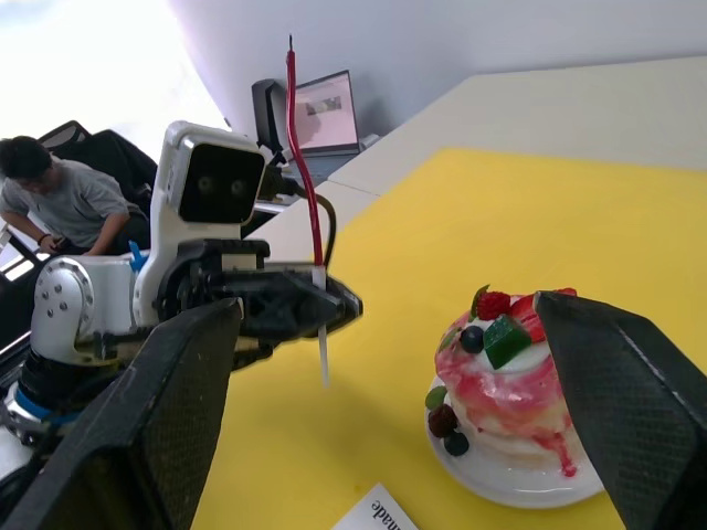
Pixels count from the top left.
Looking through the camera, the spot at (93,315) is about 259mm away.
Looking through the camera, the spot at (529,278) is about 364mm away.
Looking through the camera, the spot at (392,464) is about 284mm away.
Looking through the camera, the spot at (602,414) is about 75mm away.
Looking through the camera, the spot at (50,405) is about 275mm away.
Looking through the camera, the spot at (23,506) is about 51mm away.
